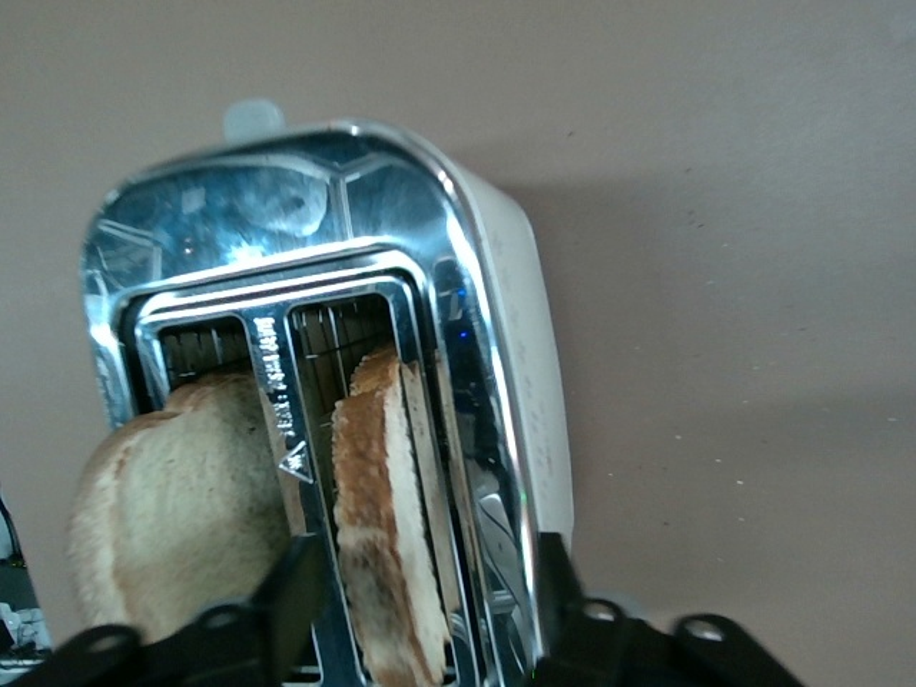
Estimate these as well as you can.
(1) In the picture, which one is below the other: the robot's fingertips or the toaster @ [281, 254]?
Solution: The robot's fingertips.
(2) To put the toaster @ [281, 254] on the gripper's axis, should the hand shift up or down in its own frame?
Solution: Up.
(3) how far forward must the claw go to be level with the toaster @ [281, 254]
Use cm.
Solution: Roughly 1.7 centimeters.
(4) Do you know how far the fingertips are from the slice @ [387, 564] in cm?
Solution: Roughly 2.4 centimeters.
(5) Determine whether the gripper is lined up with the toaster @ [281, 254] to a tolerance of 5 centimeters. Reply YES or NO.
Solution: NO.
